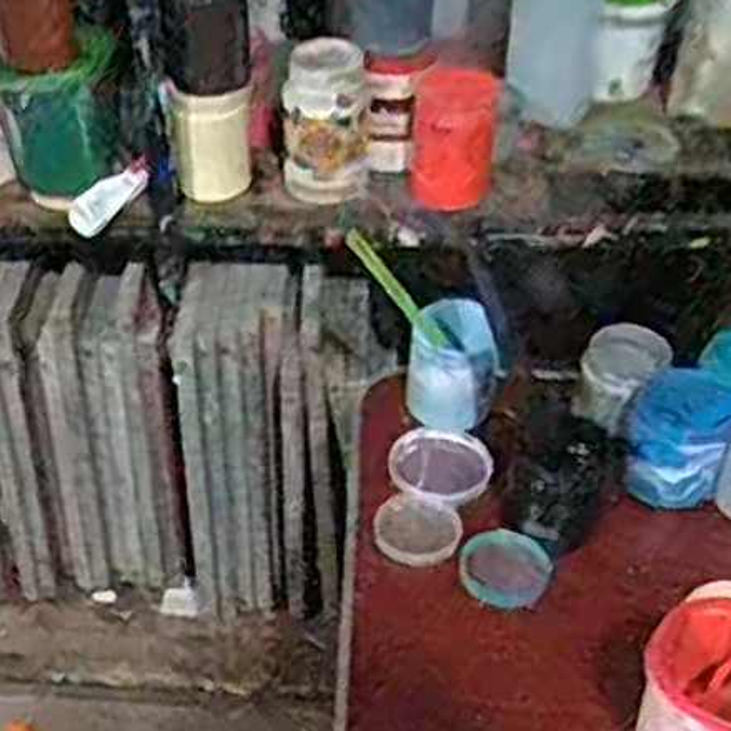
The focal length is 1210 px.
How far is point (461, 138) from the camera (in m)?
1.347
